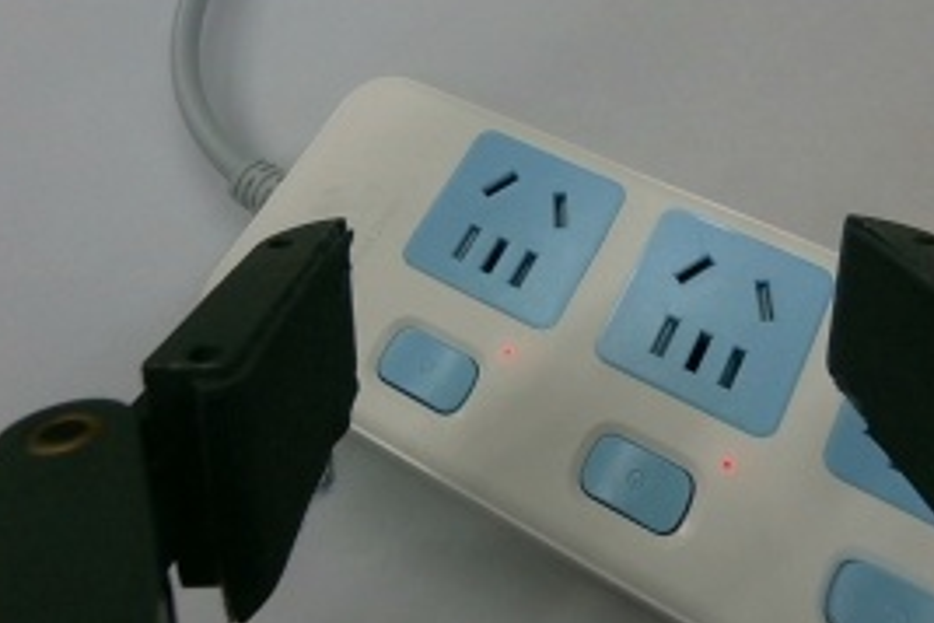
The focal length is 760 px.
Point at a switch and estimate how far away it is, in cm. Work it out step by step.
Pixel: (638, 477)
Edge pixels: (586, 458), (686, 508)
Apparent size = sqrt((686 - 586)^2 + (508 - 458)^2) = 112 px
True size ≈ 1.8 cm
Distance from the camera = focal length * true size / apparent size = 760 * 1.8 / 112 = 12.2 cm
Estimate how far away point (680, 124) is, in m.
0.193
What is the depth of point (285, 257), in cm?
8.4
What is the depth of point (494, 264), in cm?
14.7
